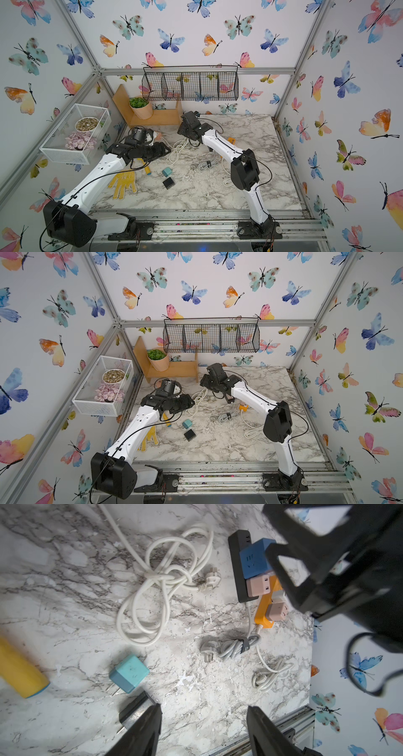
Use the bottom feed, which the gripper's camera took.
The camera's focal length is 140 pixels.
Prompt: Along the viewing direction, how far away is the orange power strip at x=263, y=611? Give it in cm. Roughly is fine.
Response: It's roughly 41cm from the lens.

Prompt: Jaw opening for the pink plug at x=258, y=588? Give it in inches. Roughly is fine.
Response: 2in, roughly.

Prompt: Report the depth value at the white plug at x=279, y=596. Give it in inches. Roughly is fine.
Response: It's roughly 15in from the lens.

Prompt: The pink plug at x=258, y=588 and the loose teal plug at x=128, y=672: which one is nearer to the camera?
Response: The loose teal plug.

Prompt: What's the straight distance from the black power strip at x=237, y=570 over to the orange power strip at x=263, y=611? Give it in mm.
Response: The distance is about 135mm.

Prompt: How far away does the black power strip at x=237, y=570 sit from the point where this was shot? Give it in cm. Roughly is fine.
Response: It's 36cm away.

